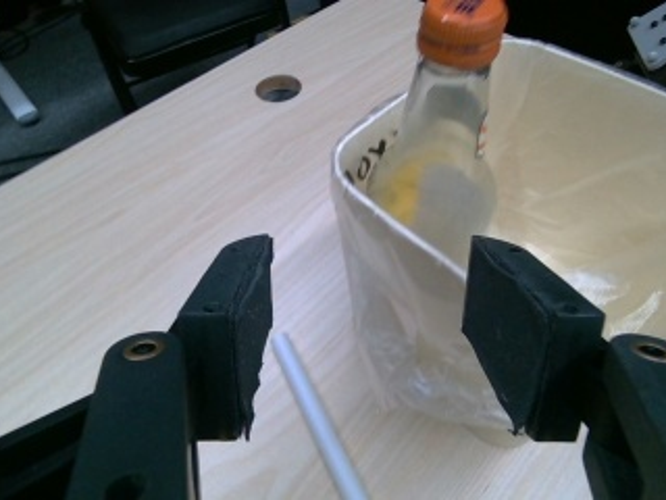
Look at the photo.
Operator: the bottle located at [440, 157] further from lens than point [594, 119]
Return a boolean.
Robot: False
